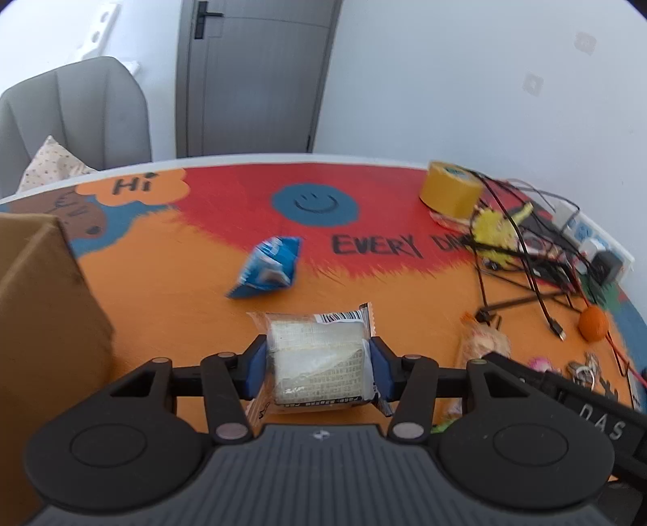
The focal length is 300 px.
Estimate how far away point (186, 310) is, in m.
0.194
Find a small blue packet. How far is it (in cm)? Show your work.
Location: (270, 265)
Edges: (247, 258), (292, 283)
Size in pixels = √((292 − 247)² + (283 − 258)²) = 51 px
Real size ≈ 3.6 cm
Distance = focal length × real size / size in pixels = 300 × 3.6 / 51 = 21.2 cm
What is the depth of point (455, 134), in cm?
78.9
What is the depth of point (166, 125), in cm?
144.2
